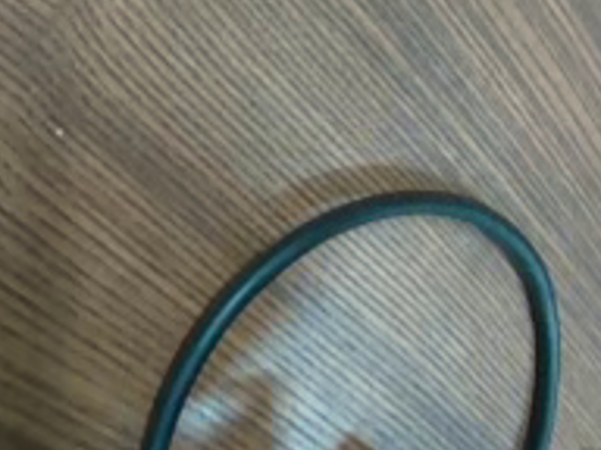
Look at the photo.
In the depth comparison of the surface at <245, 73> and the surface at <377, 164>, the closer one is the surface at <245, 73>.
When the surface at <330, 104> and the surface at <549, 195> are compared by camera distance, the farther is the surface at <549, 195>.
In this photo, of the surface at <107, 420> and the surface at <502, 195>, the one closer to the camera is the surface at <107, 420>.
Between the surface at <245, 73> and the surface at <502, 195>, the distance is 3.6 inches.
The segment joining the surface at <107, 420> and the surface at <549, 195> has a length of 5.4 inches.
